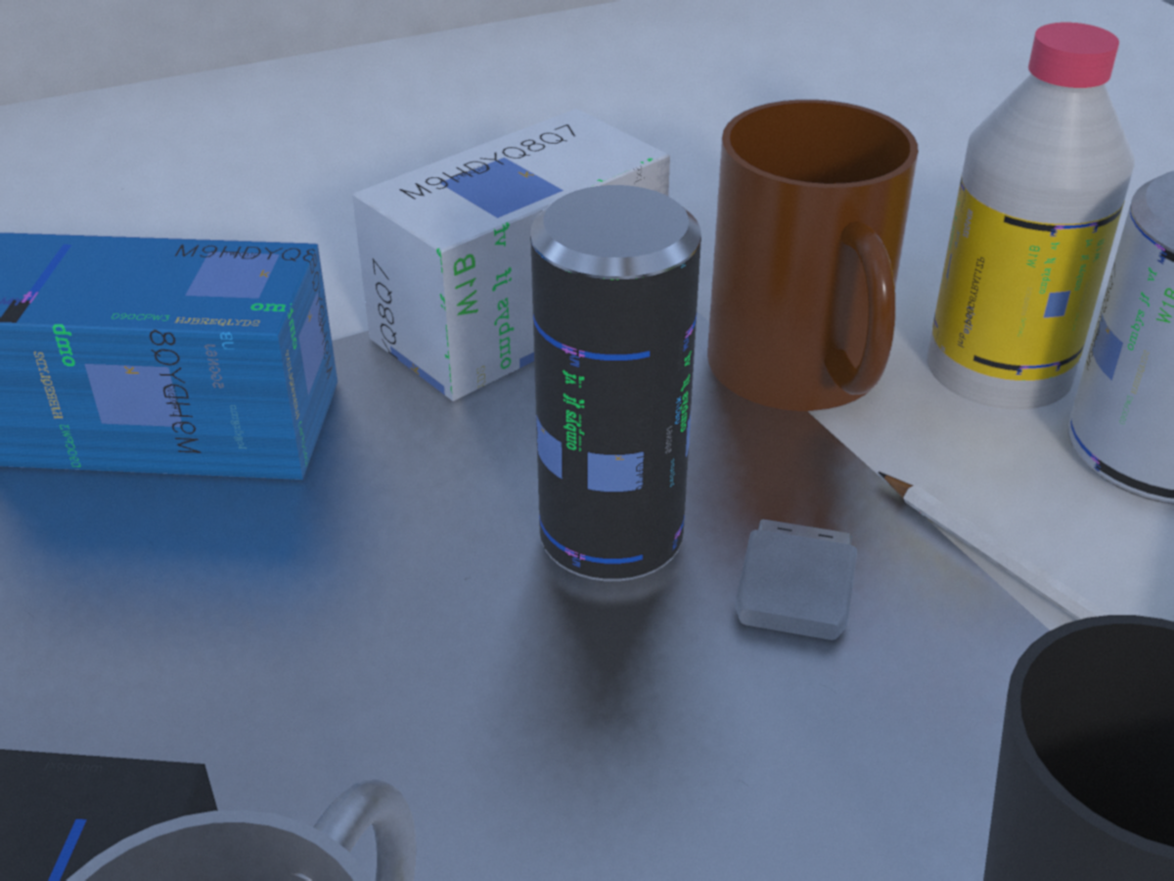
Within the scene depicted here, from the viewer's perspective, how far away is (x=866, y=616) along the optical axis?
0.469 m

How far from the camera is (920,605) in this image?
47.3cm

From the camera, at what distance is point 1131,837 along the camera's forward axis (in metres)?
0.280

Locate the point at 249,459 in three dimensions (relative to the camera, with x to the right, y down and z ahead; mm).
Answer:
(-130, 7, 521)

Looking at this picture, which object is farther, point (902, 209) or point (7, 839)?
point (902, 209)

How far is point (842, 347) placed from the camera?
21.38 inches

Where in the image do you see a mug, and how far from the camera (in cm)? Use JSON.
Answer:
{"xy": [808, 252], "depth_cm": 51.3}

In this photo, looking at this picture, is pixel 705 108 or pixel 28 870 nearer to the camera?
pixel 28 870

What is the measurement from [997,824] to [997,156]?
0.917 feet

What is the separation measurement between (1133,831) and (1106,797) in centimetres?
1.2

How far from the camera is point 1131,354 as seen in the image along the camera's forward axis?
493mm

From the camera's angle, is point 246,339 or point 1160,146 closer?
point 246,339

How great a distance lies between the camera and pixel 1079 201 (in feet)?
1.655

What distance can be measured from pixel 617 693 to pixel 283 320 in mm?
181

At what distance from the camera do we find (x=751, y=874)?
0.389 metres

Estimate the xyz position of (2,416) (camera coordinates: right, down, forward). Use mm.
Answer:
(-224, -9, 516)

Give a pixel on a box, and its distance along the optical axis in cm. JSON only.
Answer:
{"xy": [477, 244], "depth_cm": 53.1}

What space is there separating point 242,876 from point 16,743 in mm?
166

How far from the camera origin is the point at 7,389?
507 millimetres
